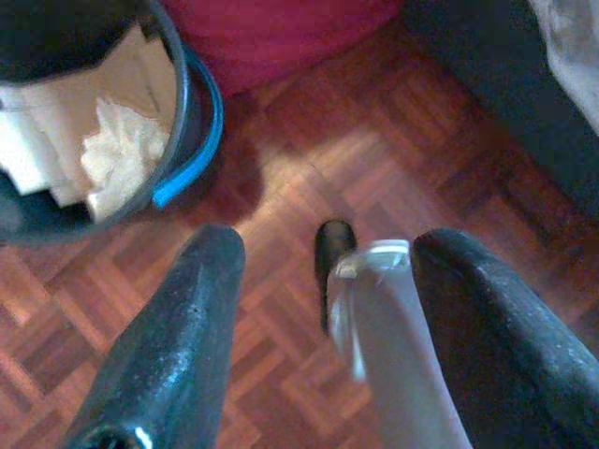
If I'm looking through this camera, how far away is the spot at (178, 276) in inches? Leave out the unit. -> 2.8
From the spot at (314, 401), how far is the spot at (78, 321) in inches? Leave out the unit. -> 17.1
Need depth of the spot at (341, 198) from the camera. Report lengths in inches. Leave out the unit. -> 25.2
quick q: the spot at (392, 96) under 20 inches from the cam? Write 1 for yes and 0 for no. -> 0
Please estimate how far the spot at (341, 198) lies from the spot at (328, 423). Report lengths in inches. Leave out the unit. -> 15.0
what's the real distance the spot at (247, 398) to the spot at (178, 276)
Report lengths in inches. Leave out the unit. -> 25.3
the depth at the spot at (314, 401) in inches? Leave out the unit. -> 25.0
